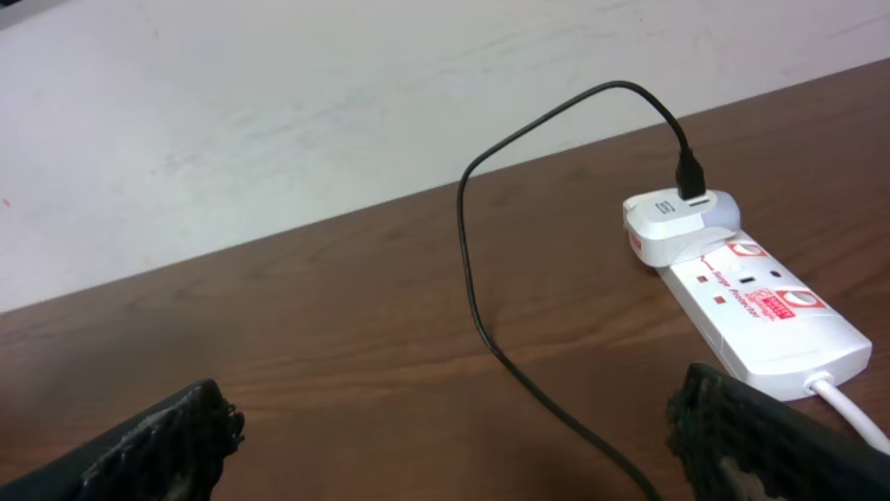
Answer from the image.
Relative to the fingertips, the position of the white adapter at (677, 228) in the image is higher.
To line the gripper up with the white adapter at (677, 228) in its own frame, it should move 157 millimeters to the right and 42 millimeters down.
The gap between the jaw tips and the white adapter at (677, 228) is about 265 millimeters.
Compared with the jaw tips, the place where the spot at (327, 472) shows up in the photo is lower.
